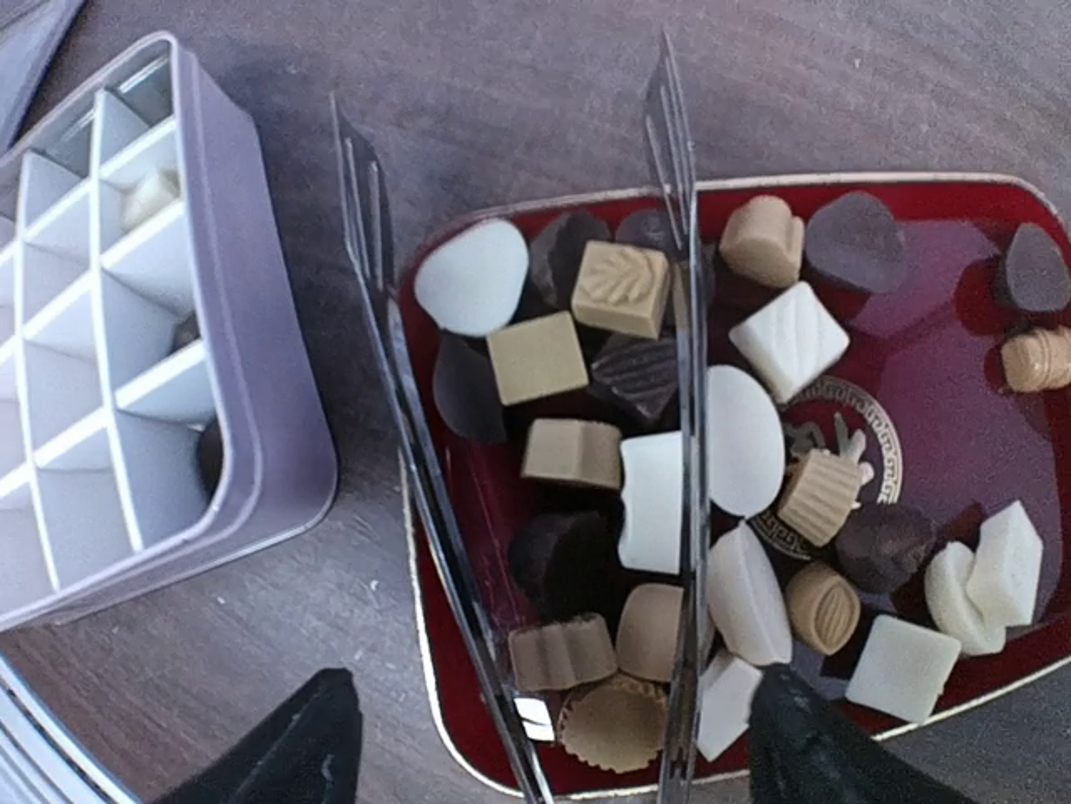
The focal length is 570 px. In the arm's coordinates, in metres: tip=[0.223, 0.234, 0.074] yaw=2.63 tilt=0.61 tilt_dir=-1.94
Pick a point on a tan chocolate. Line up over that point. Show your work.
Tan chocolate: at (623, 283)
Spot straight below the gripper: (568, 647)
Error right in the image ~ 0.016 m
Error up in the image ~ 0.092 m
Image right, in the arm's axes = (cos(yaw), sin(yaw)) = (cos(2.63), sin(2.63)) = (-0.872, 0.490)
Image up, in the arm's axes = (-sin(yaw), cos(yaw)) = (-0.490, -0.872)
Move = error right * image right + error up * image up = 0.016 * (-0.872, 0.490) + 0.092 * (-0.490, -0.872) = (-0.059, -0.072) m
Goal = tip + move = (0.223, 0.234) + (-0.059, -0.072) = (0.164, 0.162) m
Distance to move = sqrt((-0.059)**2 + (-0.072)**2) = 0.093 m
Lined up before moving (within 0.02 m)? 0.093 >= 0.02, so no
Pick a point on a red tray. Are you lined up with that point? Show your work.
Red tray: at (979, 444)
Spot straight below the gripper: (568, 647)
Error right in the image ~ 0.137 m
Error up in the image ~ 0.047 m
Image right, in the arm's axes = (cos(yaw), sin(yaw)) = (cos(2.63), sin(2.63)) = (-0.872, 0.490)
Image up, in the arm's axes = (-sin(yaw), cos(yaw)) = (-0.490, -0.872)
Move = error right * image right + error up * image up = 0.137 * (-0.872, 0.490) + 0.047 * (-0.490, -0.872) = (-0.142, 0.026) m
Goal = tip + move = (0.223, 0.234) + (-0.142, 0.026) = (0.081, 0.260) m
Distance to move = sqrt((-0.142)**2 + 0.026**2) = 0.144 m
Lined up (within 0.02 m)? 0.144 >= 0.02, so no
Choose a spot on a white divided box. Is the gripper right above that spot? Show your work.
White divided box: at (109, 518)
Spot straight below the gripper: (568, 647)
Error right in the image ~ -0.146 m
Error up in the image ~ 0.027 m
Image right, in the arm's axes = (cos(yaw), sin(yaw)) = (cos(2.63), sin(2.63)) = (-0.872, 0.490)
Image up, in the arm's axes = (-sin(yaw), cos(yaw)) = (-0.490, -0.872)
Move = error right * image right + error up * image up = -0.146 * (-0.872, 0.490) + 0.027 * (-0.490, -0.872) = (0.114, -0.095) m
Goal = tip + move = (0.223, 0.234) + (0.114, -0.095) = (0.337, 0.139) m
Distance to move = sqrt(0.114**2 + (-0.095)**2) = 0.148 m
Lined up (within 0.02 m)? 0.148 >= 0.02, so no
